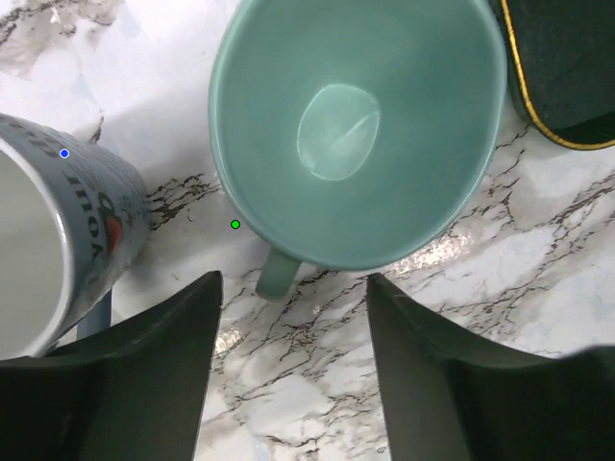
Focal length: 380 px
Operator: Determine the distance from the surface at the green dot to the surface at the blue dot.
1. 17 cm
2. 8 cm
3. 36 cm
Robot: 2. 8 cm
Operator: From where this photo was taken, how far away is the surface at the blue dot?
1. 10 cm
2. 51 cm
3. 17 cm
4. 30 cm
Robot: 1. 10 cm
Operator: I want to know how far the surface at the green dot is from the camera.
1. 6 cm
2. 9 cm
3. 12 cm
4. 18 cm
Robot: 4. 18 cm
